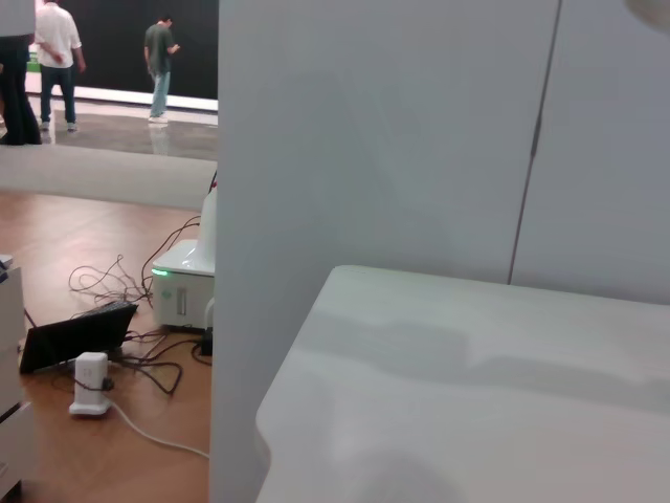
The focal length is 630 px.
How far back from the lens is the spot at (109, 83)? Answer: 522.0 centimeters
camera to the spot at (456, 466) distance pls Answer: 42.6 centimeters
distance from camera to the spot at (450, 483)? Answer: 41.0 centimeters
